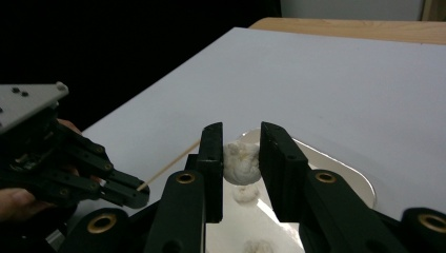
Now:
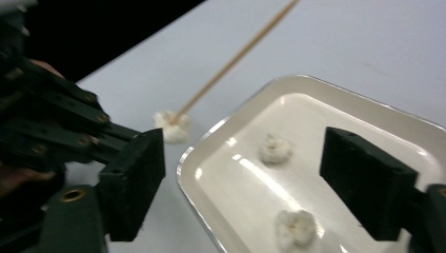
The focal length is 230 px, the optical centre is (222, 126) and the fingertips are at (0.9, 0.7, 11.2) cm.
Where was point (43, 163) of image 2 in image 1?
[65, 201]
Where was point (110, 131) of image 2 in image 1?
[113, 177]
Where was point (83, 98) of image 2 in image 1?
[95, 150]
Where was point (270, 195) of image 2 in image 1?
[240, 228]
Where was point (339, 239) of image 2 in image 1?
out of view
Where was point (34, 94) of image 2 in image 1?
[60, 149]
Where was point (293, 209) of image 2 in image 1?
[256, 239]
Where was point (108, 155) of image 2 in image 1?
[111, 195]
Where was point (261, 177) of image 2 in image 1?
[234, 214]
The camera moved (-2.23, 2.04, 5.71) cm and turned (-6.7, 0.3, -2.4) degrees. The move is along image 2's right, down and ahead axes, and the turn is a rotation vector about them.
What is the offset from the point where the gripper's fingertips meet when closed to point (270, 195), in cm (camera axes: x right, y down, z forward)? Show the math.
In image 1: (240, 228)
Lens distortion: small
Without the rotation = (240, 228) rotated by (6.7, -0.3, 2.4) degrees = (234, 198)
Parallax in x = 234 - 270 = -36 px
Pixels from centre = 234 - 222 = 12 px
Depth = (focal length * move right - pixels from centre * move ahead) / parallax = (230 * (-2.23) - 12 * 5.71) / (-36) = (-512.9 - 68.52) / (-36) = -581.42 / (-36) = 16.2 cm
Right of the camera = (x - centre x) * depth / focal length = (270 - 222) * 16.2 / 230 = 3.4 cm
Down from the camera = (y - centre y) * depth / focal length = (195 - 126) * 16.2 / 230 = 4.9 cm
Offset = (right, down, depth) - fingertips = (3.4, 4.9, 16.2) - (0.9, 0.7, 11.2) = (2.5, 4.2, 5.0) cm
Between the fingers? no
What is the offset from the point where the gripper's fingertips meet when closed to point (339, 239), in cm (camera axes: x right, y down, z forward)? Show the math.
In image 1: out of view, so can't triangulate
Estimated depth: about 13.5 cm
Right of the camera: about 6.9 cm
Down from the camera: about 6.8 cm
Offset = (right, down, depth) - fingertips = (6.9, 6.8, 13.5) - (0.9, 0.7, 11.2) = (6.0, 6.1, 2.3) cm
Between the fingers? no
